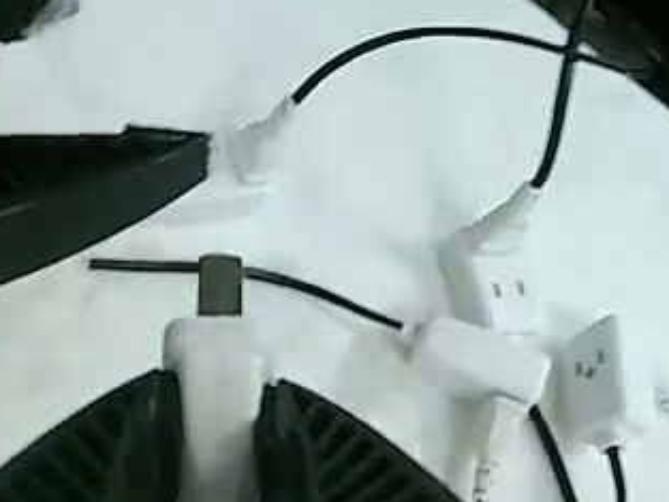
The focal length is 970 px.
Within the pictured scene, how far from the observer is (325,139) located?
0.443 metres

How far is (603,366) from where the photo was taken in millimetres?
395

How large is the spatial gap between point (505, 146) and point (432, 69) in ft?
0.173

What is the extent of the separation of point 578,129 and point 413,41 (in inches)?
3.67

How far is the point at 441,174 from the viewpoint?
0.456 meters

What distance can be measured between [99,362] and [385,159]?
0.551 feet

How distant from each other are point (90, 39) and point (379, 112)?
5.44 inches

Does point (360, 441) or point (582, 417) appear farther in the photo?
point (582, 417)

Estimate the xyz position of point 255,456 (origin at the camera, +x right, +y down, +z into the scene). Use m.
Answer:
(-0.010, 0.027, 0.126)

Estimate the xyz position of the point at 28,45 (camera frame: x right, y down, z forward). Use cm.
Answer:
(-13.4, -9.0, 41.4)

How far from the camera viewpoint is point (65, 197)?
0.155 metres

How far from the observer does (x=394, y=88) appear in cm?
47.3

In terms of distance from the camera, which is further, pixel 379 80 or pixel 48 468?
pixel 379 80

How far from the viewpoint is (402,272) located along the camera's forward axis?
0.420 metres

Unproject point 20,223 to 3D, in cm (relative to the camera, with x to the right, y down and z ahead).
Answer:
(-5.0, -0.4, 15.2)

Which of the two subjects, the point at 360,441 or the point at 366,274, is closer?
the point at 360,441

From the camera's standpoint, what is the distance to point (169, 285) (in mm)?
380

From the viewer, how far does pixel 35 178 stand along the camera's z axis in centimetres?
15.4

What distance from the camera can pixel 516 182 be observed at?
1.538 feet

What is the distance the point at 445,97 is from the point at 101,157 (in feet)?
1.114
